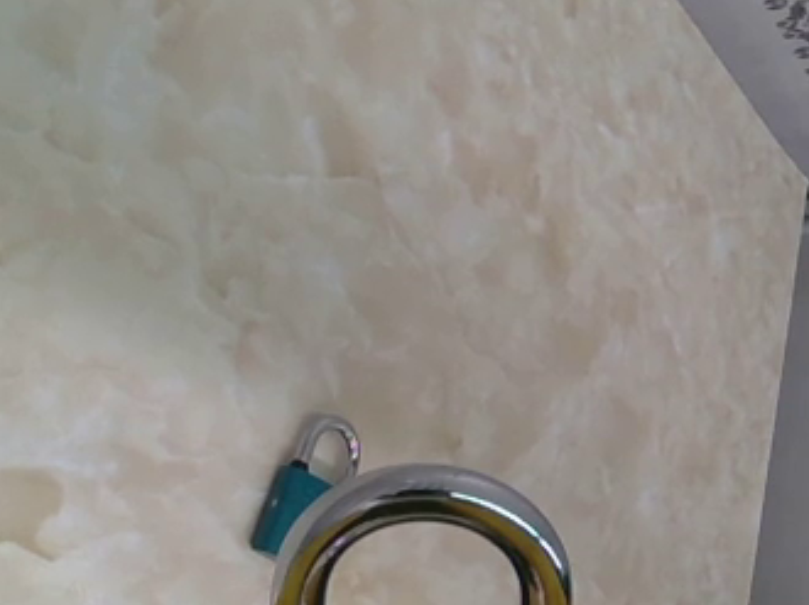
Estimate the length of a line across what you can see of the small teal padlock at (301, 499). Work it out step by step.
Real size ~ 6.2 cm
Endpoints: (271, 555), (344, 422)
Apparent size = sqrt((344 - 271)**2 + (555 - 422)**2) = 152 px
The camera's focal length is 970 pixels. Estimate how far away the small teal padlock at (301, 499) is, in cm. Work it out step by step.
Depth = focal length * real size / apparent size = 970 * 6.2 / 152 = 39.6 cm
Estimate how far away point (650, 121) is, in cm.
60.9
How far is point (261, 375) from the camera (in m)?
0.372
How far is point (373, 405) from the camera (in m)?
0.419
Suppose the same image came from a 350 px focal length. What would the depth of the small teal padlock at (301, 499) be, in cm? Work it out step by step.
Depth = focal length * real size / apparent size = 350 * 6.2 / 152 = 14.3 cm
